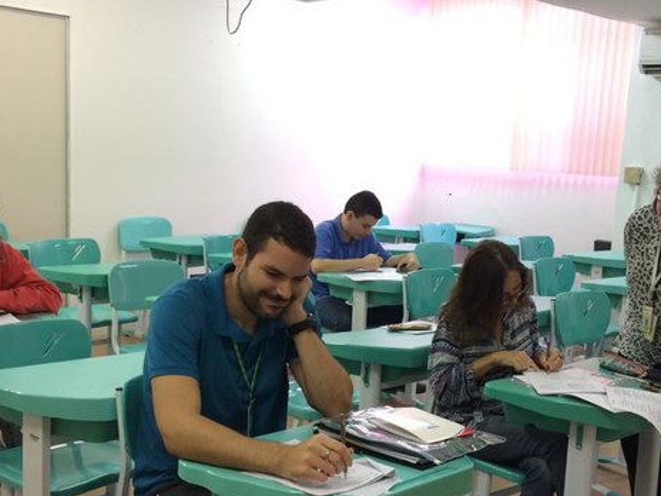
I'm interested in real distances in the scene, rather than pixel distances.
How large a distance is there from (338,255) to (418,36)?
4614 millimetres

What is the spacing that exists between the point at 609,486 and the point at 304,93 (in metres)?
4.91

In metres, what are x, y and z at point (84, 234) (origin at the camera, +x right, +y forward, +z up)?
(-1.77, 6.54, 0.09)

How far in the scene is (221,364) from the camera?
205 cm

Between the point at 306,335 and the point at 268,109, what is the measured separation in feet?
18.6

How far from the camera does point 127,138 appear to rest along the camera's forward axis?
22.2ft

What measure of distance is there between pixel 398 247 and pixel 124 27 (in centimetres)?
255

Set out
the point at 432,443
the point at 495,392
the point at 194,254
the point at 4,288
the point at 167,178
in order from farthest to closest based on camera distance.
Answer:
the point at 167,178, the point at 194,254, the point at 4,288, the point at 495,392, the point at 432,443

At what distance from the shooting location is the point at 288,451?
1.67 m

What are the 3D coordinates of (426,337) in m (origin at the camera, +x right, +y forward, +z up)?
(0.35, 3.26, -0.33)

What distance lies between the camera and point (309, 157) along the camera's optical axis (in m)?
8.03

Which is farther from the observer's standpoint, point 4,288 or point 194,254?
point 194,254

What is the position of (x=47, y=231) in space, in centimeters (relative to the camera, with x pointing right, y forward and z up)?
(-198, 637, 11)

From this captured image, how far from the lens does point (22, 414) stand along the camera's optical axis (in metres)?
2.30

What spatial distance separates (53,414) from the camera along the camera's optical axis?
7.17 feet

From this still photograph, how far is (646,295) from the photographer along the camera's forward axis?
2.85 metres

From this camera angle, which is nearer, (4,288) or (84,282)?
(4,288)

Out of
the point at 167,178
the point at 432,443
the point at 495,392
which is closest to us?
the point at 432,443

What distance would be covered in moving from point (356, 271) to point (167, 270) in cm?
109

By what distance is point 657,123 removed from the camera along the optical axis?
6393mm

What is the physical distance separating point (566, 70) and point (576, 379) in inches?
222

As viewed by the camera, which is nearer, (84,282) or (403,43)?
(84,282)

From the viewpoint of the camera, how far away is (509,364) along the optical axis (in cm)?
275
